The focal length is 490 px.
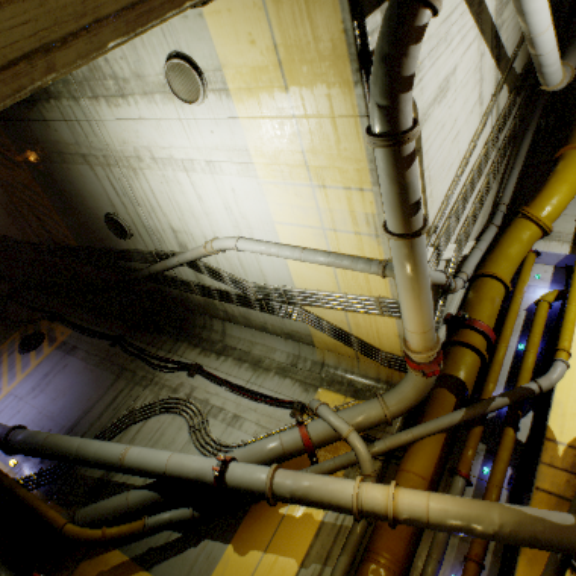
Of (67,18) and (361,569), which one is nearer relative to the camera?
(67,18)

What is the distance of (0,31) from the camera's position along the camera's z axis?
7.45ft

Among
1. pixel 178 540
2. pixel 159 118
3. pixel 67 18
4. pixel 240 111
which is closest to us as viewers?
pixel 67 18

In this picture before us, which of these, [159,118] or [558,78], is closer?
[159,118]

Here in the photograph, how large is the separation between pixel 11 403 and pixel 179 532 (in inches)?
259

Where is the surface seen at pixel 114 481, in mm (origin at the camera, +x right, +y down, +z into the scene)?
(-3633, 3987, 10412)

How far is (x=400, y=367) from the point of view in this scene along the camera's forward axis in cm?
974

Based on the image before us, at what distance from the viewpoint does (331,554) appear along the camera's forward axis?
8.36 metres

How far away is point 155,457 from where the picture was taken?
9.10 metres

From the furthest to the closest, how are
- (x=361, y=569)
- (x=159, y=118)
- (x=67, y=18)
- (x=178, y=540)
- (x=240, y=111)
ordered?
(x=178, y=540)
(x=159, y=118)
(x=361, y=569)
(x=240, y=111)
(x=67, y=18)

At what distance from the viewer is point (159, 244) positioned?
11.6m

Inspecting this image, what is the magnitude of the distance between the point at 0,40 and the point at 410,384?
27.0 feet

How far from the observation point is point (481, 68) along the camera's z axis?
1011 centimetres

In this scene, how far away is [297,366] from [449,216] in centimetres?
472

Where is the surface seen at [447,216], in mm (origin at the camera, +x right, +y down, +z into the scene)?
(3195, -1475, 9679)

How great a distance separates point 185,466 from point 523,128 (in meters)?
14.2

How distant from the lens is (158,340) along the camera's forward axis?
13.3m

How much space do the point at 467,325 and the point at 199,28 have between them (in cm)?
783

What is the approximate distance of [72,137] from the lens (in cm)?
1029

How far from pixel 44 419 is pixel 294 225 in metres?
8.37

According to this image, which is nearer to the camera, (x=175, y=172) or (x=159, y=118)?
(x=159, y=118)

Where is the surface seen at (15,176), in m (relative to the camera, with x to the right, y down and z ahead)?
(-7.51, -3.11, 13.06)

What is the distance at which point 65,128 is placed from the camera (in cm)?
1017
